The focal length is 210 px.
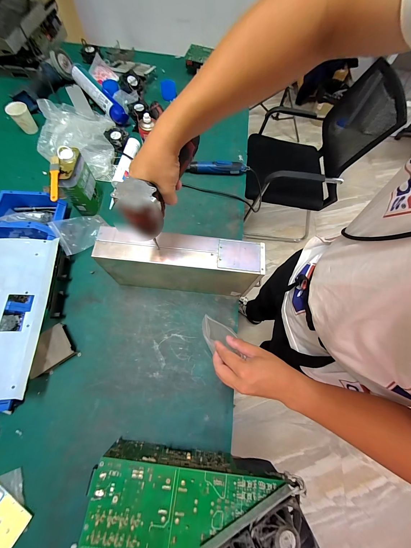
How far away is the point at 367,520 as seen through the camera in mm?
1071

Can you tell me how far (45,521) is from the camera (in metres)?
0.472

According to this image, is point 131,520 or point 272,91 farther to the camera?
point 131,520

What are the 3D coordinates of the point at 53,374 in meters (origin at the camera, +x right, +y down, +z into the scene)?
(-0.407, 0.271, 0.574)

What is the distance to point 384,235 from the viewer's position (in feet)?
0.849

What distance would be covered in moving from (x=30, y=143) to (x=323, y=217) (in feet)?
6.091

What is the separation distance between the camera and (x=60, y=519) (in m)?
0.476

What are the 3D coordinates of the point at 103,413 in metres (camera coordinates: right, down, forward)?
(-0.258, 0.352, 0.542)

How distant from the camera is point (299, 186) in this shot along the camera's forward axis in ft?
3.611

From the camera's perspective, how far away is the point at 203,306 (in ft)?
2.192

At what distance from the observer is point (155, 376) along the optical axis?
589mm

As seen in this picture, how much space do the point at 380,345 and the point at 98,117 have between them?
116.8 centimetres

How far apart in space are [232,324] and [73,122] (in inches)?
36.23

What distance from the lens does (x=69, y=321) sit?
61.8 centimetres

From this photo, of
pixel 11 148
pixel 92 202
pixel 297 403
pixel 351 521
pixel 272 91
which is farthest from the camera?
pixel 351 521

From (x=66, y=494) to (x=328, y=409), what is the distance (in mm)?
614

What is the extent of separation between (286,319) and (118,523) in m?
0.516

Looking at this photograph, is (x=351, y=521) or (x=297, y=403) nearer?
(x=297, y=403)

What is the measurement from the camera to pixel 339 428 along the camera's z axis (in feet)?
1.024

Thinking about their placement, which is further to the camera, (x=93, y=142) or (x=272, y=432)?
(x=272, y=432)

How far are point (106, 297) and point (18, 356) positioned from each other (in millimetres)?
242

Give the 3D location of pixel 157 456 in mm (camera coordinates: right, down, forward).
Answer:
(-106, 399, 469)

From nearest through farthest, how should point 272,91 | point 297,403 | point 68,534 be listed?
1. point 272,91
2. point 297,403
3. point 68,534
